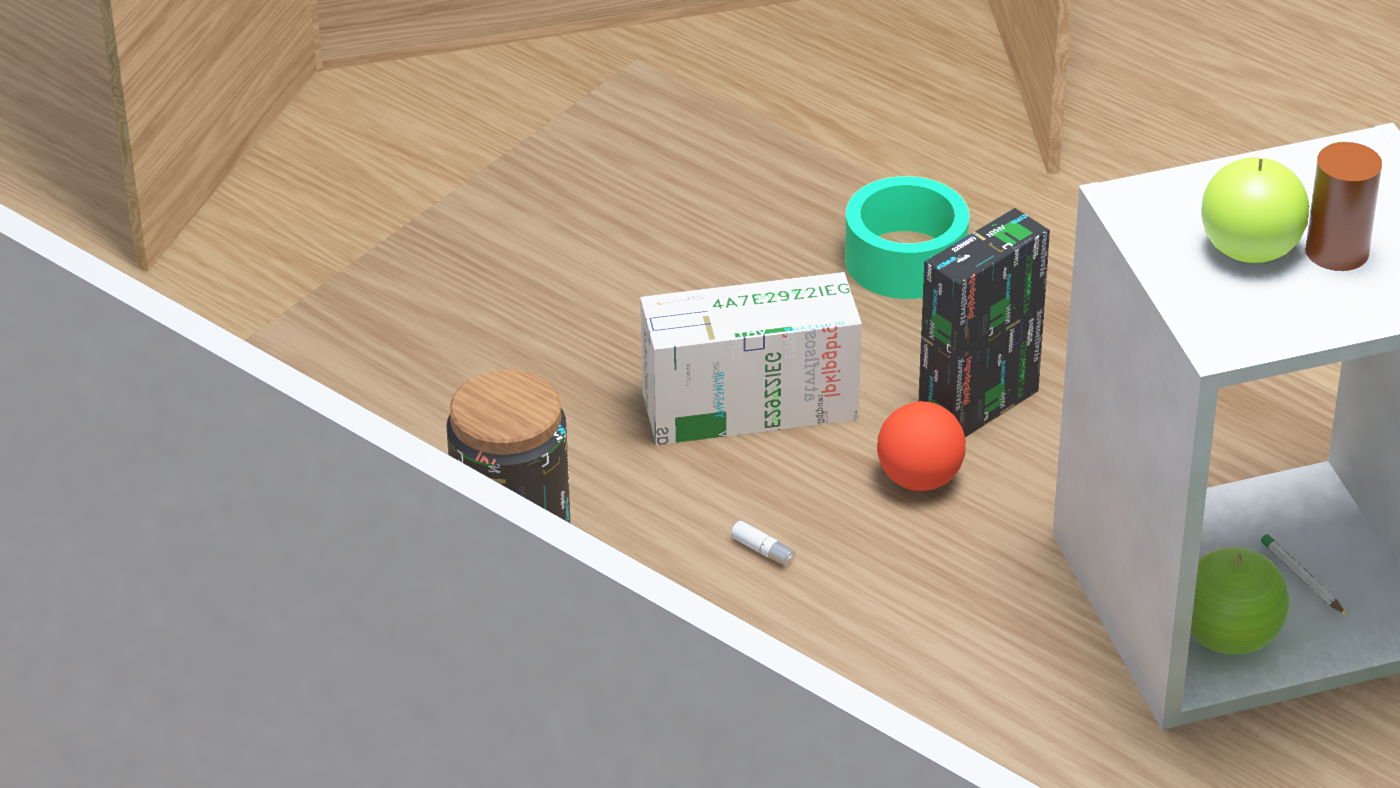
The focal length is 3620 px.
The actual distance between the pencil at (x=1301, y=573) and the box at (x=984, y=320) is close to 0.3 m.
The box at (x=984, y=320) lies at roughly 2.7 m from the camera.
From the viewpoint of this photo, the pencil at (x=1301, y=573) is 2.6 m away.
